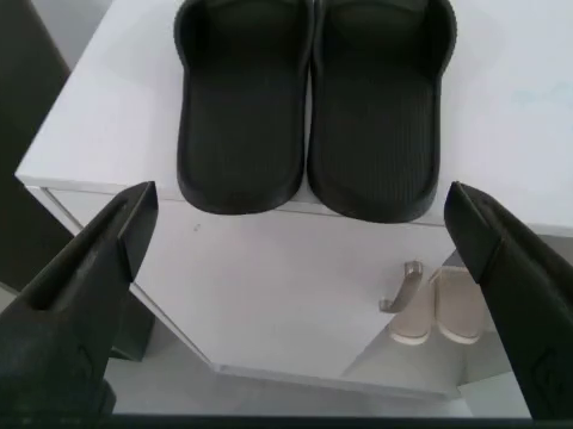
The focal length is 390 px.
Is the spot at pixel x=481, y=178 out past 50 cm from the camera?
(A) No (B) Yes
-> A
Quick one: the spot at pixel x=362, y=366 or the spot at pixel x=423, y=79, which is farther out from the camera?
(A) the spot at pixel x=423, y=79 (B) the spot at pixel x=362, y=366
-> B
how far between the spot at pixel x=481, y=178 and the spot at pixel x=369, y=365
(A) 37.5 cm (B) 14.9 cm (C) 59.5 cm (D) 23.7 cm
-> C
What is the true 3D distance from the spot at pixel x=142, y=171 to the spot at pixel x=362, y=366?
(A) 64.6 cm (B) 496.1 cm (C) 251.4 cm (D) 127.4 cm
-> A
Which one's nearer, the spot at pixel x=369, y=365 or the spot at pixel x=142, y=171?
(A) the spot at pixel x=369, y=365 (B) the spot at pixel x=142, y=171
-> B
Looking from the camera, how much further away is the spot at pixel x=296, y=409 than the spot at pixel x=168, y=172?
(A) 127.6 cm (B) 56.6 cm (C) 85.0 cm
-> B
